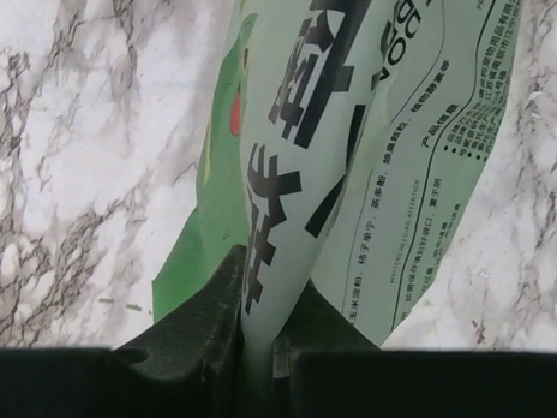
1. What's the camera's distance to the spot at 35,12 in mm? No need to be exact. Tell me briefly.
It's about 262 millimetres away.
2. What's the camera's distance to the spot at 486,338 in mm? No need to be exact. Tell me briefly.
It's about 282 millimetres away.
3. What's the camera's distance to the spot at 180,60 in mm? No need to be exact. Tell me briefly.
It's about 261 millimetres away.
4. What's the camera's distance to the spot at 70,340 in mm? No need to be exact. Tell me briefly.
It's about 306 millimetres away.
5. What's the camera's distance to the spot at 131,12 in mm? No need to be exact. Tell me briefly.
It's about 258 millimetres away.
6. What's the camera's distance to the spot at 323,111 in mm? No need to be exact. Tell me briefly.
It's about 76 millimetres away.
7. How far does the camera sit from the spot at 534,58 in mm? No need to be exact. Tell me briefly.
Its depth is about 245 millimetres.
8. The spot at 35,12 from the spot at 131,12, distance in mm? No need to be exact. Tell me briefly.
About 50 millimetres, straight-line.
